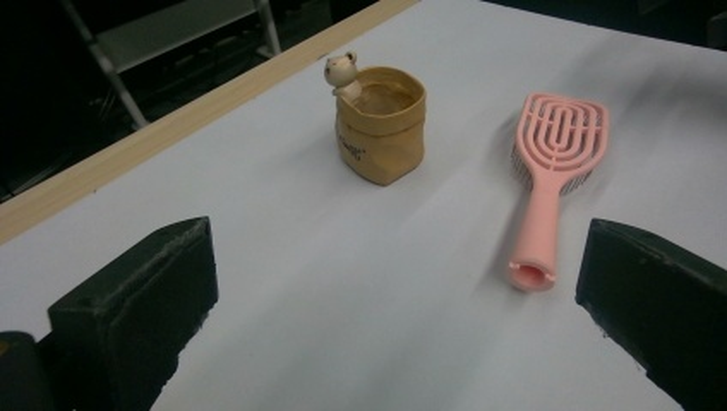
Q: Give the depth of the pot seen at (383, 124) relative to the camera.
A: Approximately 0.288 meters.
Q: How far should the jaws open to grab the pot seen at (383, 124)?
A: Approximately 0.079 meters.
